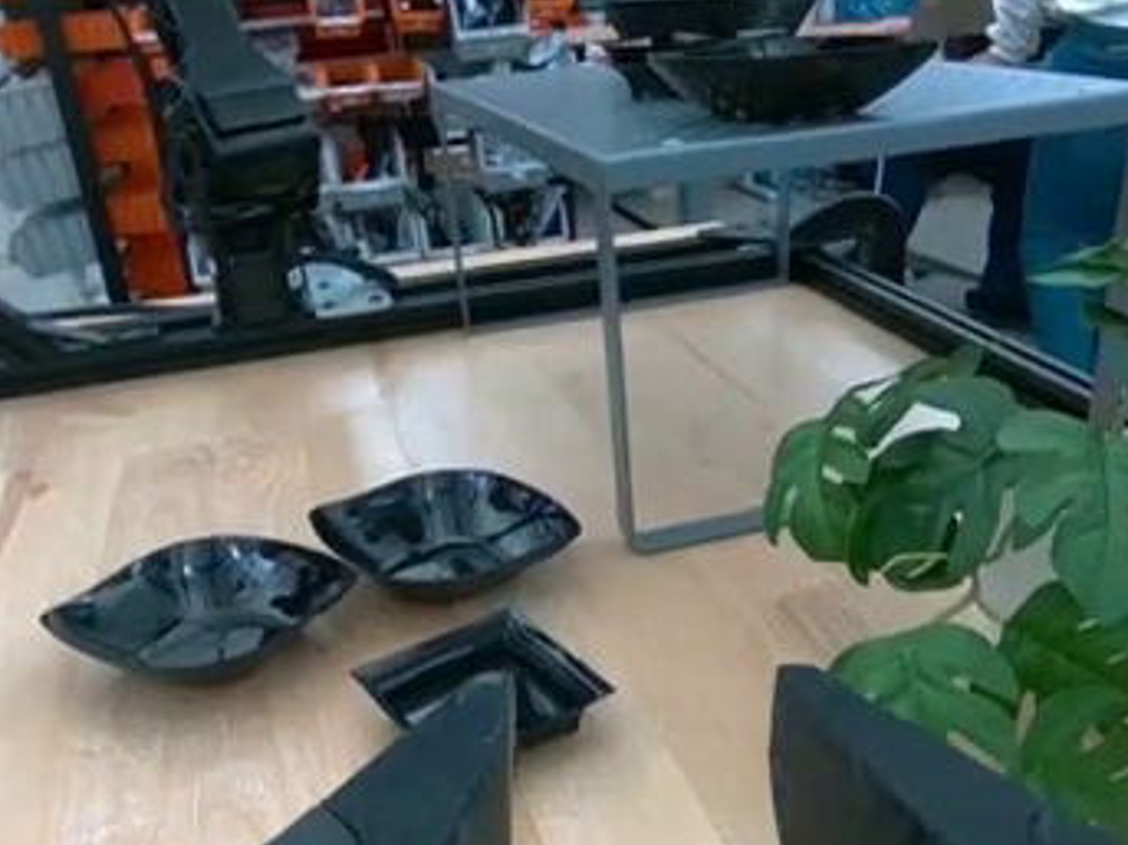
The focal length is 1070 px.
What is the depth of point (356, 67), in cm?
212.2
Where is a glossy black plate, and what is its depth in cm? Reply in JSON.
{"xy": [192, 609], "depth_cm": 37.9}
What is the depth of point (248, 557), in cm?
39.6
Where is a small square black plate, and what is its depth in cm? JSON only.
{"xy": [501, 642], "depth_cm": 36.0}
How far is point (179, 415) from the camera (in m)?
0.60
